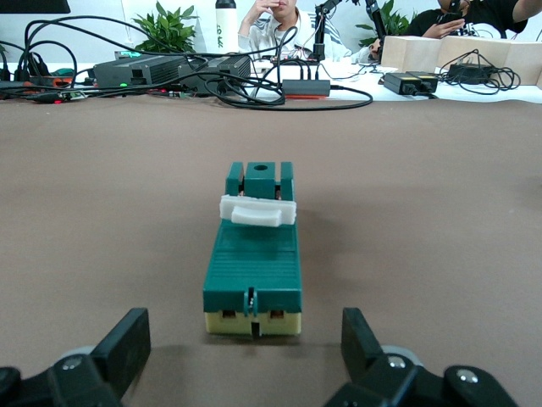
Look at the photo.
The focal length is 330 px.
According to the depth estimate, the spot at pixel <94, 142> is 398 millimeters from the camera.
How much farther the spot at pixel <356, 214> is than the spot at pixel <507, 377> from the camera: 115 millimeters.
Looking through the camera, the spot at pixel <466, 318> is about 160 millimeters away.
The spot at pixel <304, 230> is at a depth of 230 millimeters.
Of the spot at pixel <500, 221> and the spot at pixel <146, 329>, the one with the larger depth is the spot at pixel <500, 221>.
